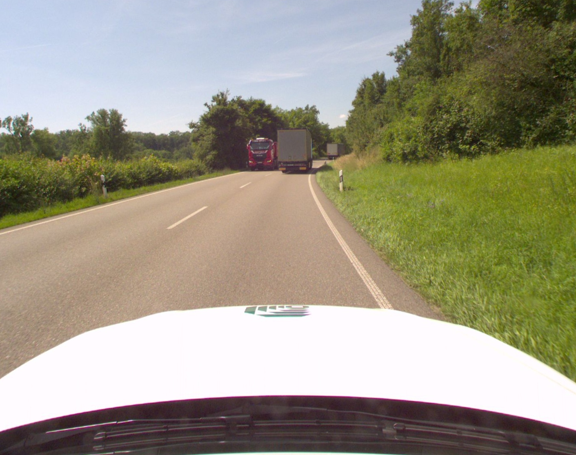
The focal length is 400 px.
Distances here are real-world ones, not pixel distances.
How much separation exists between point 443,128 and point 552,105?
4672mm

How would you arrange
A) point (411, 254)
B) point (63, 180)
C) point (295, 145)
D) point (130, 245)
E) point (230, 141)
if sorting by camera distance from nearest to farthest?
point (411, 254) → point (130, 245) → point (63, 180) → point (295, 145) → point (230, 141)

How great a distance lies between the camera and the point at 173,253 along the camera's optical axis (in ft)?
21.2

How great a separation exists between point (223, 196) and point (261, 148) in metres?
27.7

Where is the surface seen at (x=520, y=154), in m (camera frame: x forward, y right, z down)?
(16.34, 9.45, -2.98)

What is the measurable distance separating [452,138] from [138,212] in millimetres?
16141

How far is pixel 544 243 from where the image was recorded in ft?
19.2

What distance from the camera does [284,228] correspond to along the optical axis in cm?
865

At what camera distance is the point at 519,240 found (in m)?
5.73

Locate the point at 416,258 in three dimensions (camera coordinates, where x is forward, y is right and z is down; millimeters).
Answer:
(5369, 1648, 369)

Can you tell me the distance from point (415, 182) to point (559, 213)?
7531mm

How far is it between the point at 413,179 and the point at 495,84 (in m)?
8.34

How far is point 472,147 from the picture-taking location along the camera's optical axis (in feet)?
62.3

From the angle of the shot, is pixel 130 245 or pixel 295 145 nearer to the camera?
pixel 130 245

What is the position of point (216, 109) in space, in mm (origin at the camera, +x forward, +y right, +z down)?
(42306, -8029, -12930)

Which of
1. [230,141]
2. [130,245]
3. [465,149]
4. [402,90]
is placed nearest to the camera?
[130,245]

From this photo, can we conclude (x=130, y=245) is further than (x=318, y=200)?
No

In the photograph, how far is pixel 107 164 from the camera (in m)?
19.5

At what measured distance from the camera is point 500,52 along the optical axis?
15860 millimetres

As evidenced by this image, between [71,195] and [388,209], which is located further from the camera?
[71,195]

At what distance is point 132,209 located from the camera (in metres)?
12.2

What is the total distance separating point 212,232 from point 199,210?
371 cm

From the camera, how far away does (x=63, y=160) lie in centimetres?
1745
